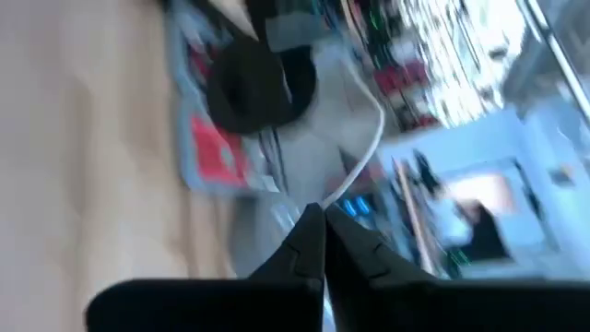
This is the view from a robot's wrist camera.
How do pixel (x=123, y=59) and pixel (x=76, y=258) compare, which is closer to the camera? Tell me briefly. Pixel (x=76, y=258) is closer.
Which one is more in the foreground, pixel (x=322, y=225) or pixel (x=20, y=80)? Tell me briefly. Going with pixel (x=322, y=225).
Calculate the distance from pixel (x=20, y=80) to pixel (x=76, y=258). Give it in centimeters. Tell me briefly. Roughly 14.0 cm in a straight line.
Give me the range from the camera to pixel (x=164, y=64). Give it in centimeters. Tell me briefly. I'd estimate 35.7 cm.
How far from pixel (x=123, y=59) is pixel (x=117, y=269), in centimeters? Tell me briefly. That's roughly 20.8 cm.
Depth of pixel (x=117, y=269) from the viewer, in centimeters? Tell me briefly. About 24.6 cm.
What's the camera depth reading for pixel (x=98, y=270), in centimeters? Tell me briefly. The depth is 23.3 cm.
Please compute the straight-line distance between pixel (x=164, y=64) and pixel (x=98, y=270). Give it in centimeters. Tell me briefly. About 24.0 cm apart.
